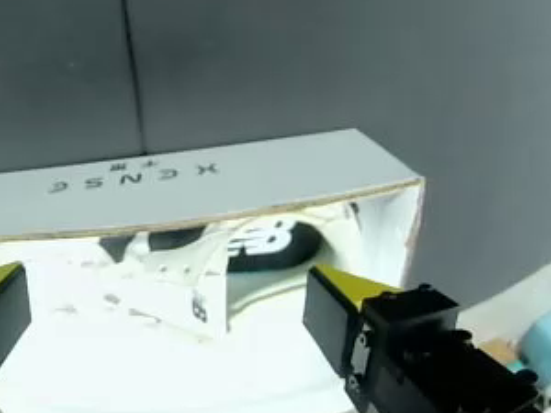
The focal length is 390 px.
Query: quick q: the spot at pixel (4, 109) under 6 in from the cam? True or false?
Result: False.
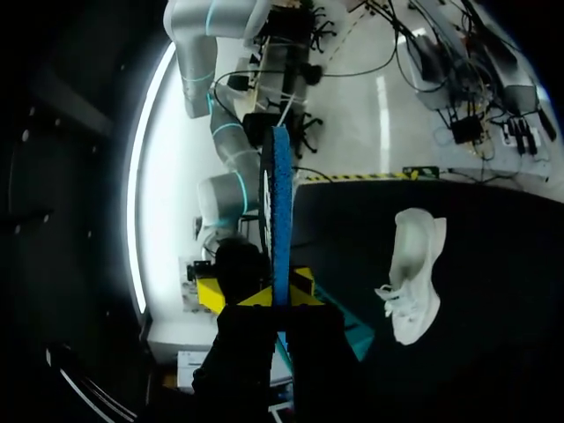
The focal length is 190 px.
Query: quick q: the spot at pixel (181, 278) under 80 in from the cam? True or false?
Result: False.
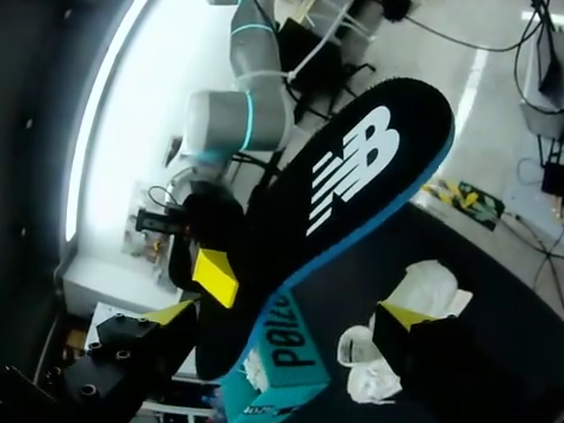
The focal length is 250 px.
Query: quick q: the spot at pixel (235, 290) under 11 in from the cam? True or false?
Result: True.
